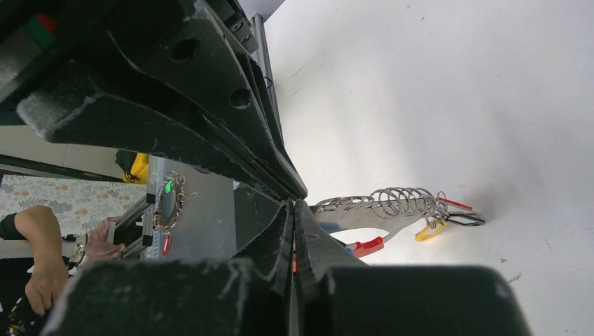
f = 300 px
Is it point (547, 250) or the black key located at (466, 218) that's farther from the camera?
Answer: The black key located at (466, 218).
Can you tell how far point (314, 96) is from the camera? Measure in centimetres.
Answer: 50.5 cm.
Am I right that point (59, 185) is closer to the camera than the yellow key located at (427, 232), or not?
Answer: No.
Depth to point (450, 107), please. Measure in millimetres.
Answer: 339 mm.
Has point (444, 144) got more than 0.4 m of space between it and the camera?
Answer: No.
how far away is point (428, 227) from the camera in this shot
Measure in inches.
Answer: 12.5 in.
